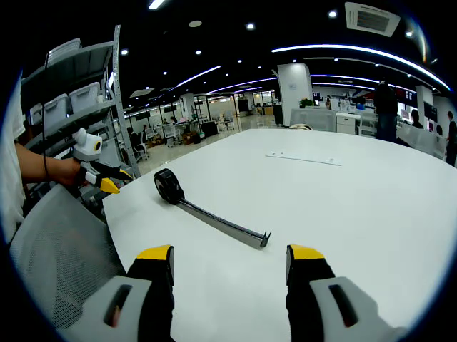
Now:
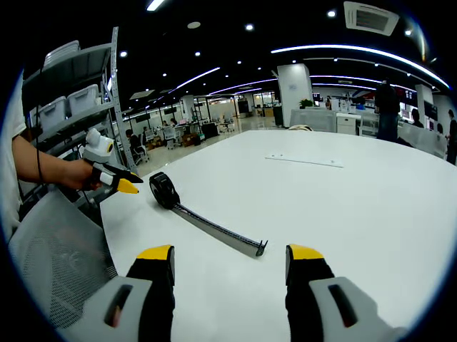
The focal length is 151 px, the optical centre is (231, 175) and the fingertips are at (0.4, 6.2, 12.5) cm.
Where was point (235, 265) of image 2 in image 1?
[237, 261]
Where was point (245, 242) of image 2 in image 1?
[249, 234]
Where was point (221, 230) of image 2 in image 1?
[225, 224]
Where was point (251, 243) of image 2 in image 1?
[255, 234]
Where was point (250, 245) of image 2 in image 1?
[255, 236]
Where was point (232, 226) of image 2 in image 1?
[236, 219]
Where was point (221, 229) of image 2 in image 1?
[224, 223]
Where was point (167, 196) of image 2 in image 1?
[172, 192]
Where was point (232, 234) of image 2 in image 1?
[236, 228]
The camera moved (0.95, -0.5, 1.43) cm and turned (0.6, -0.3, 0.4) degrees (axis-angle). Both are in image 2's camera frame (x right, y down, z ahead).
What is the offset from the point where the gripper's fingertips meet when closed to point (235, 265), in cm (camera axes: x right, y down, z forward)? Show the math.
Same point in image 1: (237, 261)
Lens distortion: too large to triangulate
Estimated depth: about 19.0 cm
Right of the camera: about 0.6 cm
Down from the camera: about 12.9 cm
From the fingertips = (right, down, depth) - fingertips = (0.6, 12.9, 19.0) - (0.4, 6.2, 12.5) = (0.2, 6.7, 6.5) cm
Between the fingers? no
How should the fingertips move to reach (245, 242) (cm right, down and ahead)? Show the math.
Same point in image 1: (249, 234)
Lens distortion: small
Without the rotation = (249, 234) rotated by (-0.6, 0.3, -0.4) degrees = (250, 236)
Shift in y = 236 - 242 = -6 px, too small to triangulate
Estimated depth: about 21.3 cm
Right of the camera: about 2.2 cm
Down from the camera: about 10.1 cm
From the fingertips = (right, down, depth) - fingertips = (2.2, 10.1, 21.3) - (0.4, 6.2, 12.5) = (1.8, 3.9, 8.8) cm
Between the fingers? no
